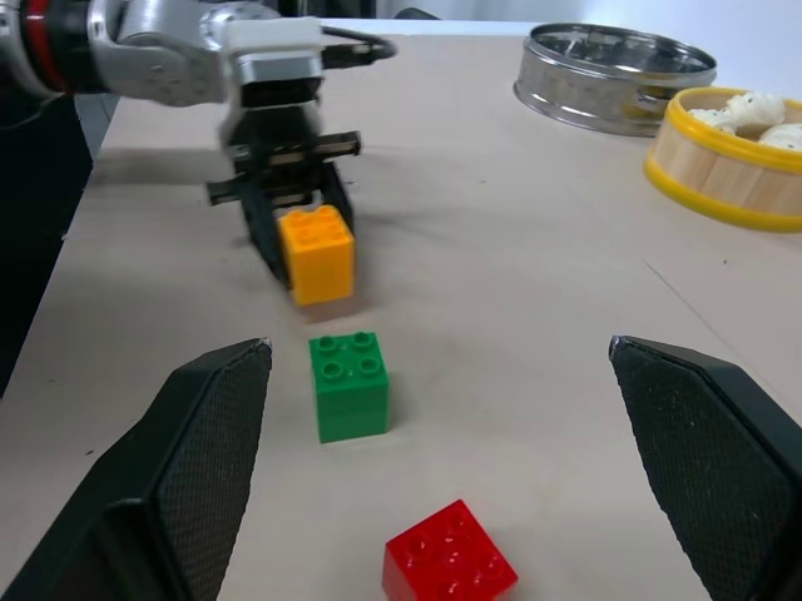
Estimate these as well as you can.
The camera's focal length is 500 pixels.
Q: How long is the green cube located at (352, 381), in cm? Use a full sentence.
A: The maximum extent of the green cube located at (352, 381) is roughly 4.4 centimeters.
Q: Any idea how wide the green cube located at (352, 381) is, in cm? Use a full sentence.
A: The width across the green cube located at (352, 381) works out to 2.8 centimeters.
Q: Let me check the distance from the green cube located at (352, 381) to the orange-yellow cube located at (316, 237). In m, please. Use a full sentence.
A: The Euclidean distance from the green cube located at (352, 381) to the orange-yellow cube located at (316, 237) measures 0.090 meters.
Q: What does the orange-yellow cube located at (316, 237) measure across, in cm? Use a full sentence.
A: From the image, the width of the orange-yellow cube located at (316, 237) is estimated at 3.5 centimeters.
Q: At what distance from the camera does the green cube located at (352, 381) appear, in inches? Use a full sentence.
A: The green cube located at (352, 381) has a depth from the camera of 7.7 inches.
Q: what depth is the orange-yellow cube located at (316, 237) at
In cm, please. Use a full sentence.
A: Relative to the camera, the orange-yellow cube located at (316, 237) sits at a depth of 25.4 centimeters.
